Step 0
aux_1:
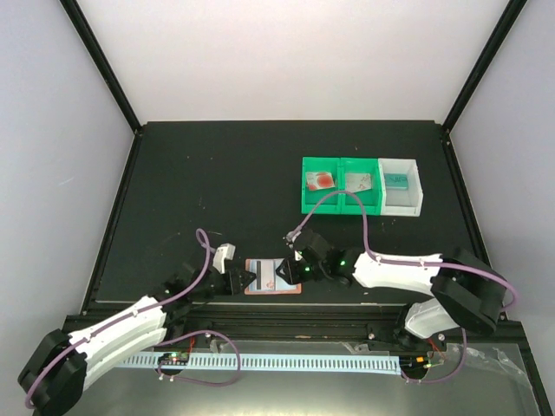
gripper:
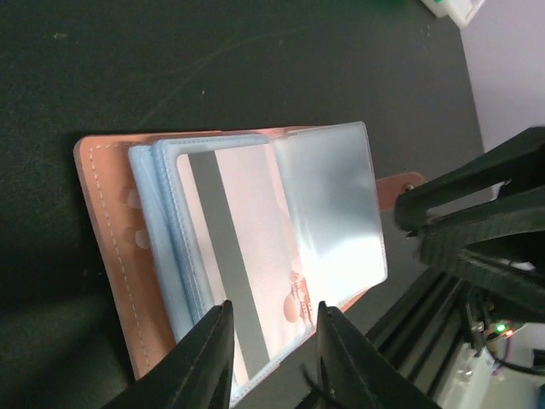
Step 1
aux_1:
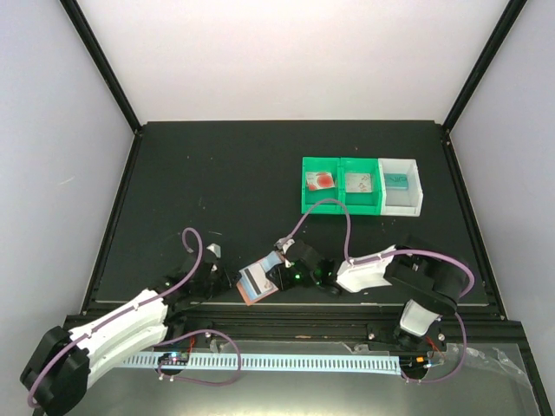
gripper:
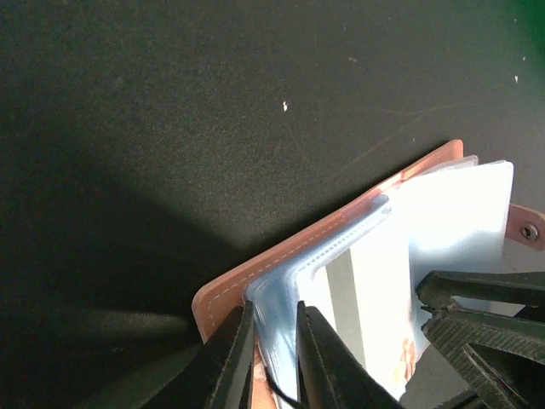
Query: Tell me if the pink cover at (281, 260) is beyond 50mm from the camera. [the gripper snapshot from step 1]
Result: Yes.
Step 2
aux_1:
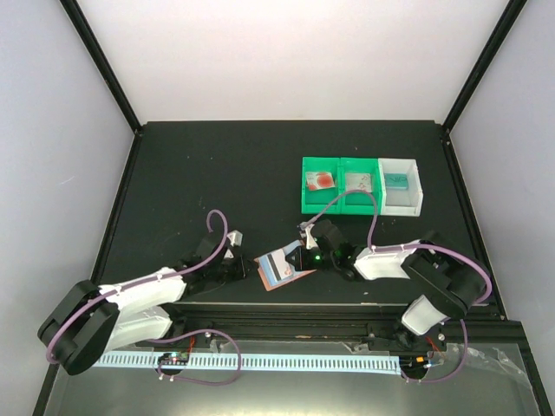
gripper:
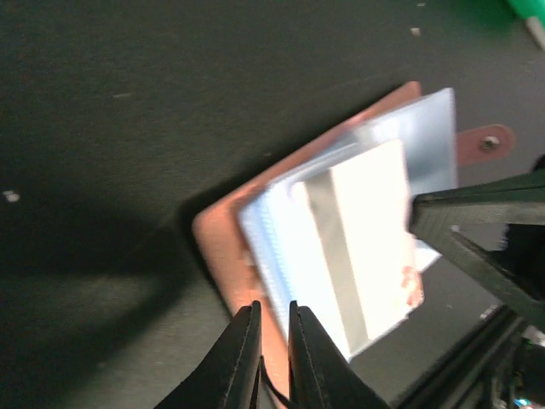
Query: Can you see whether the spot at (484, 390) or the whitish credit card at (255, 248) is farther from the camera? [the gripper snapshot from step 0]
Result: The spot at (484, 390).
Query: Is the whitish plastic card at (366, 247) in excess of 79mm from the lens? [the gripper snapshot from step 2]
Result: Yes.
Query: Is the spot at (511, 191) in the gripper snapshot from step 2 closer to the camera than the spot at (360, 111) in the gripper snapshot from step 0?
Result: Yes.
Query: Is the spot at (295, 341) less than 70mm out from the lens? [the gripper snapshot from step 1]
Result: No.
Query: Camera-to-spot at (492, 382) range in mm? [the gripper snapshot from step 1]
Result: 134mm.
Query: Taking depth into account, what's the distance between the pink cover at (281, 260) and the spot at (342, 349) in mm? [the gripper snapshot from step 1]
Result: 41mm.
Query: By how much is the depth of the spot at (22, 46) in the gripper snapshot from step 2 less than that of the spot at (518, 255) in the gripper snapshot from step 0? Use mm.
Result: 83mm.
